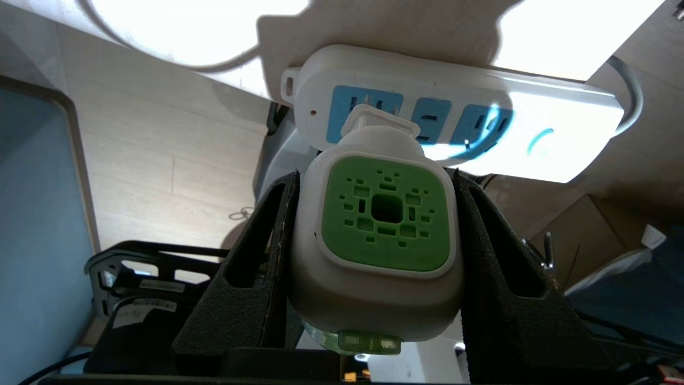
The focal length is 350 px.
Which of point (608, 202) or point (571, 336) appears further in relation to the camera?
point (608, 202)

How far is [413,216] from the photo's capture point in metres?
0.092

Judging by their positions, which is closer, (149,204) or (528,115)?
(528,115)

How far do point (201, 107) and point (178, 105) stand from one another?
7.0cm

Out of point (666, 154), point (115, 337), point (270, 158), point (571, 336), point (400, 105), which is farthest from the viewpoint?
point (666, 154)

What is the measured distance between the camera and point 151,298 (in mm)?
356

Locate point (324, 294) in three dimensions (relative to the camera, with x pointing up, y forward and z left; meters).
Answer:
(-0.023, 0.083, 0.004)

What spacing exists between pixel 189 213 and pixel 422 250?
1.487 meters

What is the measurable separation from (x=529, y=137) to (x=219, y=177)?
1218mm

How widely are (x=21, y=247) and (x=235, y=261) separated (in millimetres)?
1397

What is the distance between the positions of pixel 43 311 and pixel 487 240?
5.649 ft

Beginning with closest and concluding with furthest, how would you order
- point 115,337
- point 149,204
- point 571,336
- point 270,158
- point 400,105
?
point 571,336, point 400,105, point 115,337, point 270,158, point 149,204

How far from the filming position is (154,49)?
8.91 inches

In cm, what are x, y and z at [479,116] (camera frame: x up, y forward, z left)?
(4.5, 19.3, -7.8)

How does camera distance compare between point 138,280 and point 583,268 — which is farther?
point 583,268

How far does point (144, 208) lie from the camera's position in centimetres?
142.5

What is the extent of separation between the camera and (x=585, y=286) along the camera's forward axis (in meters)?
1.065

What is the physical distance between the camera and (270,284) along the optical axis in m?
0.079

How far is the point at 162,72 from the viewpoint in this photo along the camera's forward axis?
1001 millimetres

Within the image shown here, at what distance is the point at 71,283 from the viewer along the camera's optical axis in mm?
1442

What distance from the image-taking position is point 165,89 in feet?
3.395

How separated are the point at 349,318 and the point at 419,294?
1.8 centimetres

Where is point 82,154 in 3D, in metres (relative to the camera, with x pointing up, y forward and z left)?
(0.154, 1.234, 0.926)
